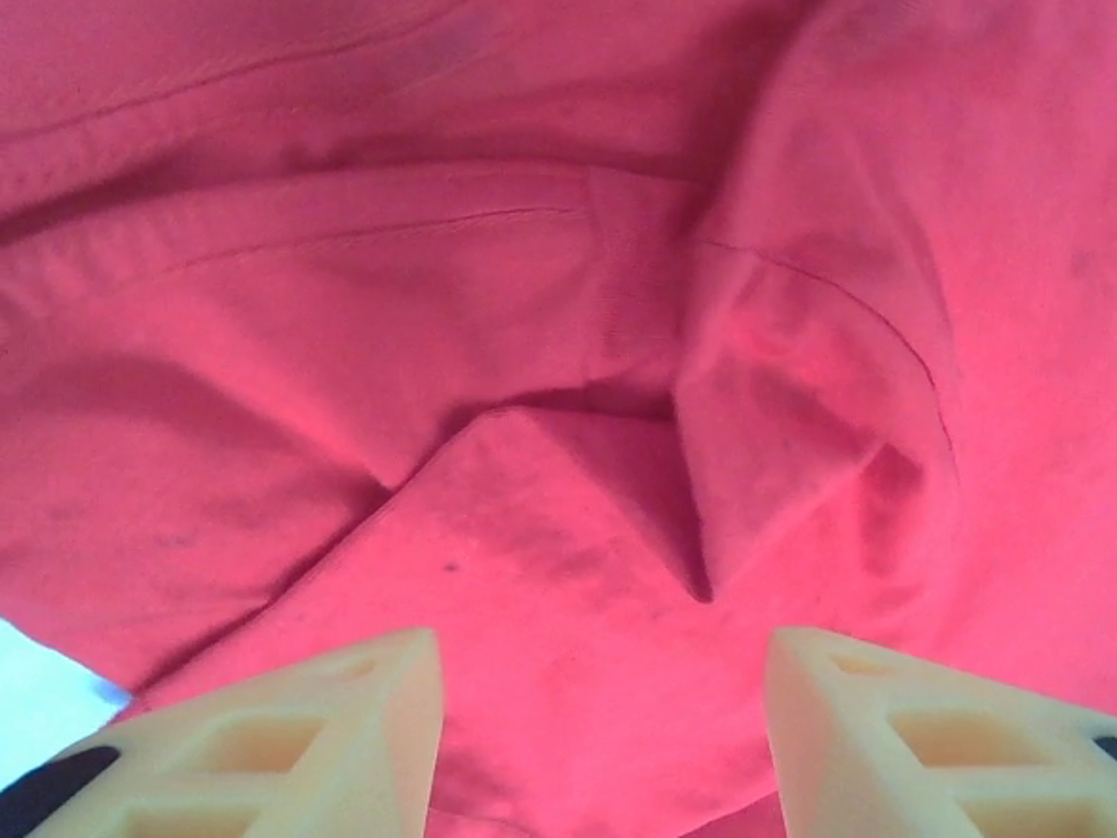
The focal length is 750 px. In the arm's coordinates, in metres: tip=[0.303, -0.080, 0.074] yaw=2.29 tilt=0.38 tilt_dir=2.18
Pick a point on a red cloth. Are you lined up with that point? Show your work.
Red cloth: at (593, 301)
Where the gripper would land: (500, 468)
Error right in the picture ≈ 0.019 m
Error up in the picture ≈ 0.029 m
Picture right, in the arm's axes = (cos(yaw), sin(yaw)) = (cos(2.29), sin(2.29)) = (-0.659, 0.752)
Picture up, in the arm's axes = (-sin(yaw), cos(yaw)) = (-0.752, -0.659)
Move = error right · picture right + error up · picture up = 0.019 · (-0.659, 0.752) + 0.029 · (-0.752, -0.659) = (-0.034, -0.005) m
Target = tip + move = (0.303, -0.080) + (-0.034, -0.005) = (0.269, -0.085) m
Length of the move = √((-0.034)² + (-0.005)²) = 0.034 m
Lined up (within 0.02 m)? 0.034 ≥ 0.02, so no
